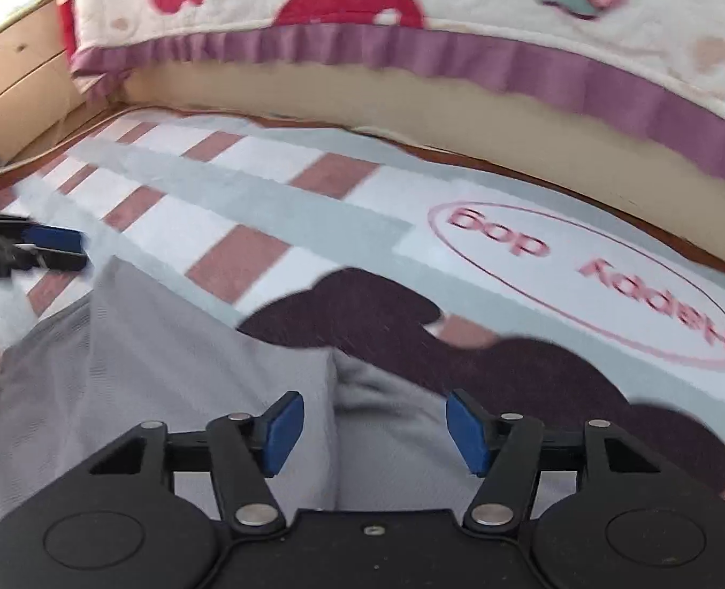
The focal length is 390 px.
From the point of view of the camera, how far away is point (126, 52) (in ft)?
1.677

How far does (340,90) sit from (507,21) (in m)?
0.212

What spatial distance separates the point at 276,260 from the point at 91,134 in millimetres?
700

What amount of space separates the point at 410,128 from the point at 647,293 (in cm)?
27.7

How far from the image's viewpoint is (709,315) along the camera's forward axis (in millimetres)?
214

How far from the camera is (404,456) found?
7.57 inches

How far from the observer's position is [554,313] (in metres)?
0.240

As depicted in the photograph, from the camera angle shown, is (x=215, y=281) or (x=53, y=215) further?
(x=53, y=215)

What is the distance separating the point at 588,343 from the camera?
8.73 inches

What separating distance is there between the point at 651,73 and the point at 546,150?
126 millimetres

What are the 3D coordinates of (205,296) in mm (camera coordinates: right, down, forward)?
(-122, 1, 291)

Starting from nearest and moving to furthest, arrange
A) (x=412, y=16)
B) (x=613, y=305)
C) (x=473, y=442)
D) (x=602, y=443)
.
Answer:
(x=602, y=443), (x=473, y=442), (x=613, y=305), (x=412, y=16)

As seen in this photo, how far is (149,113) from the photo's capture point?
24.78 inches

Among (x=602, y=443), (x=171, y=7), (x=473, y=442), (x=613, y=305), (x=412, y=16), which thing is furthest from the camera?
(x=171, y=7)

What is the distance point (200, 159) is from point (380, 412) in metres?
0.394

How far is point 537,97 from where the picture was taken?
0.889 feet

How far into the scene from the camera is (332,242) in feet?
1.017

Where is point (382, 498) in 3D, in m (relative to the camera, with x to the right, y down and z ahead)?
(0.009, 0.102, 0.180)

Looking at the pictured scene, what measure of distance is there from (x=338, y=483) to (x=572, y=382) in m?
0.145

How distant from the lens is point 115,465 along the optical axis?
2.70 inches

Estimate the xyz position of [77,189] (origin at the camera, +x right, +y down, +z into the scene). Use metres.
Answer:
(-0.440, -0.164, 0.480)

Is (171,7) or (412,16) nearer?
(412,16)

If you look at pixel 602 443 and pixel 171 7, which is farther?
pixel 171 7
